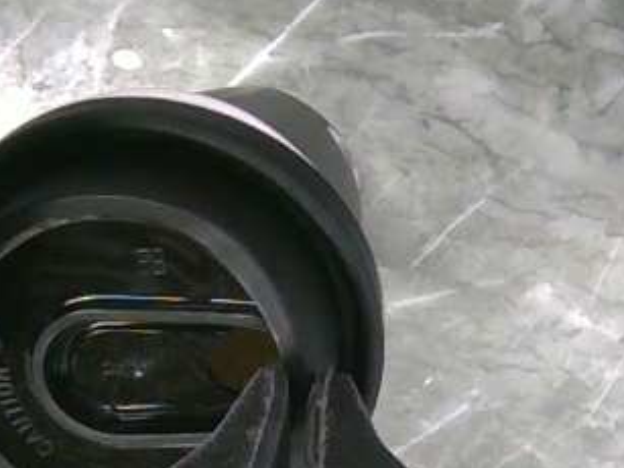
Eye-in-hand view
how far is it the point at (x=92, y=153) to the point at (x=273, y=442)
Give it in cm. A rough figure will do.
7 cm
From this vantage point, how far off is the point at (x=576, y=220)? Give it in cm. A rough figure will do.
26 cm
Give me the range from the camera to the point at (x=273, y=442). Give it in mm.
109 mm
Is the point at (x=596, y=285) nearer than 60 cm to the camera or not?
yes
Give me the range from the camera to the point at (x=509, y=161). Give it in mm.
261 mm
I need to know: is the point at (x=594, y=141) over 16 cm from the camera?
yes
